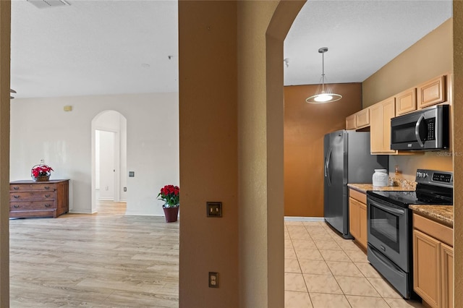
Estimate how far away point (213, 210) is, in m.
1.65
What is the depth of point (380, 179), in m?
3.37
